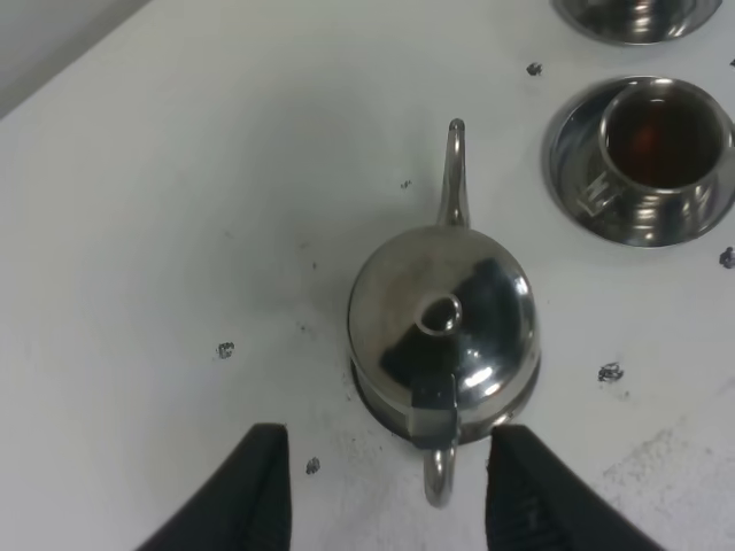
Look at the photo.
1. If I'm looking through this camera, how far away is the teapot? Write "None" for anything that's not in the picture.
About 26.1 cm
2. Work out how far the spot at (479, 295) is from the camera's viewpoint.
About 26.4 cm
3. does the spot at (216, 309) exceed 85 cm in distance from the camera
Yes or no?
No
